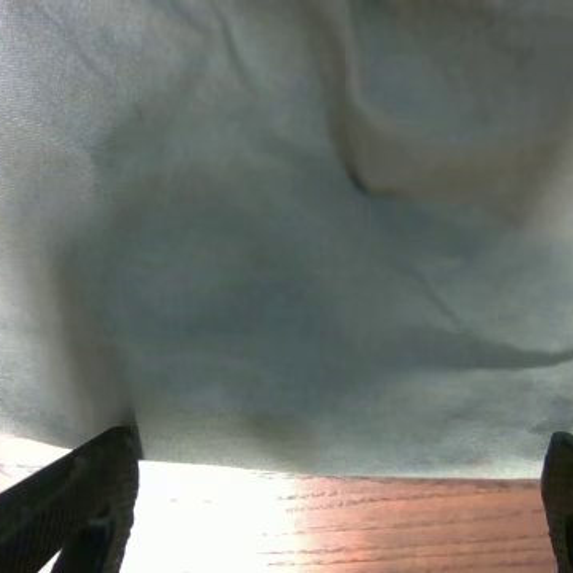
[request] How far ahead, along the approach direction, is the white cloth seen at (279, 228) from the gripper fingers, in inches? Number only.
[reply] 2.0
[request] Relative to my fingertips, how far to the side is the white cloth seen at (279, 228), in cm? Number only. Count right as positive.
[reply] -1.5
